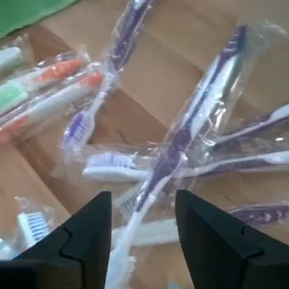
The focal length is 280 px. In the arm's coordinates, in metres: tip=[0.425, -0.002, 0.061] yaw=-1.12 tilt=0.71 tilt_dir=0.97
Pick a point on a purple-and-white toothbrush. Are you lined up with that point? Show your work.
Purple-and-white toothbrush: pixel (172, 161)
Where the gripper would land if lowered straight down: (180, 207)
Offset right in the image ≈ -0.002 m
Offset up in the image ≈ 0.026 m
Image right, in the arm's axes = (cos(yaw), sin(yaw)) = (cos(-1.12), sin(-1.12)) = (0.436, -0.900)
Image up, in the arm's axes = (-sin(yaw), cos(yaw)) = (0.900, 0.436)
Move = offset right · image right + offset up · image up = -0.002 · (0.436, -0.900) + 0.026 · (0.900, 0.436) = (0.023, 0.013) m
New position = tip + move = (0.425, -0.002) + (0.023, 0.013) = (0.448, 0.011) m
Distance to move = √(0.023² + 0.013²) = 0.026 m
Lined up (within 0.02 m)? 0.026 ≥ 0.02, so no
